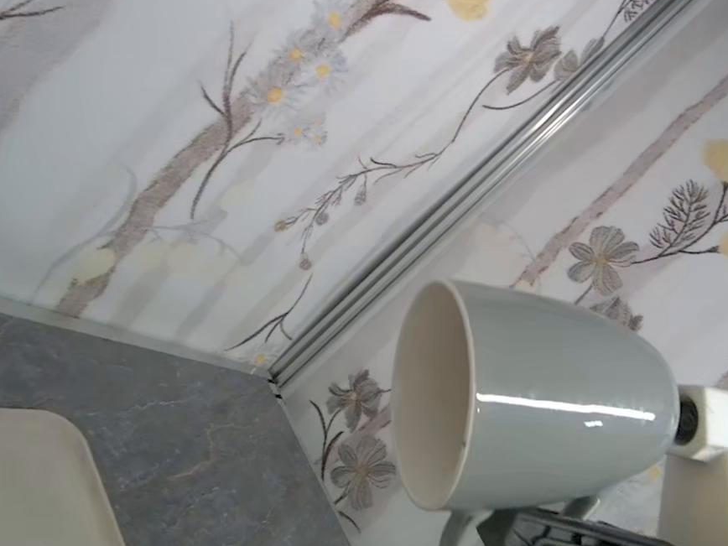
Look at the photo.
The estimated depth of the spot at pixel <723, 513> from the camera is 0.222 m.
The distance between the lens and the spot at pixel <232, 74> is 0.583 m.
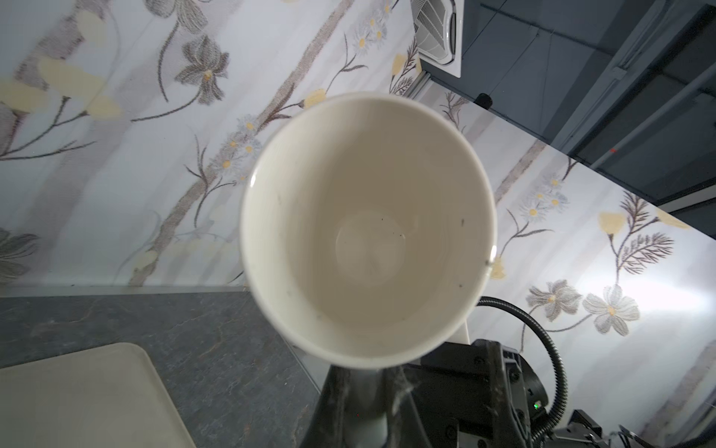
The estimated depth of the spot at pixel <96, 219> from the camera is 0.439 m.
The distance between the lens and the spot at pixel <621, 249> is 0.647 m.
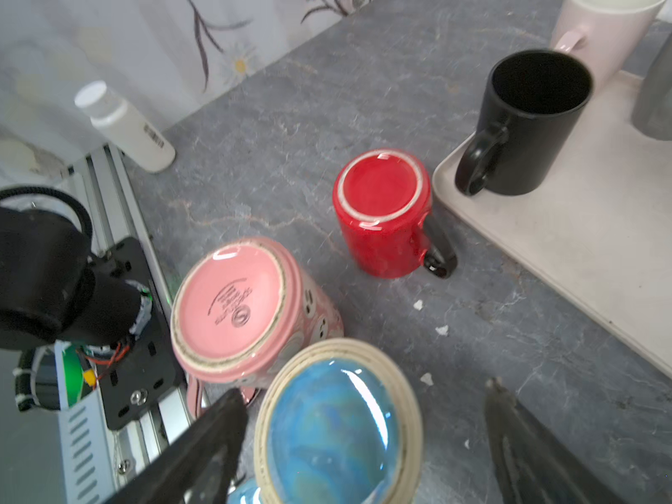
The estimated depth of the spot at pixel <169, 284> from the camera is 0.356 m.
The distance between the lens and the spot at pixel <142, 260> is 0.374 m.
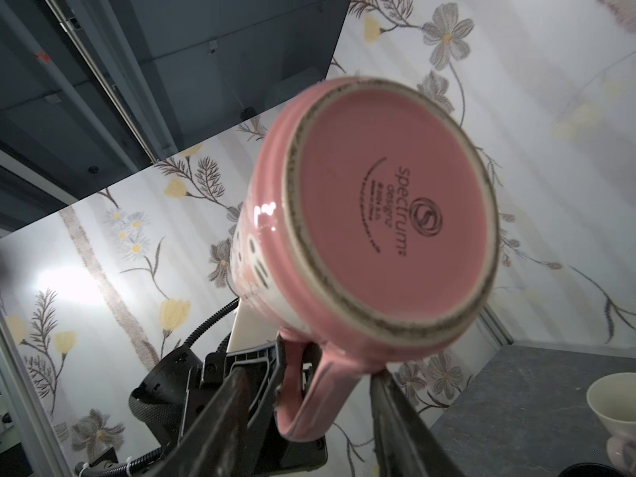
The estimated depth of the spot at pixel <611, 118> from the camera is 0.437 m.
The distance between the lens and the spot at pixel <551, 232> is 0.593 m.
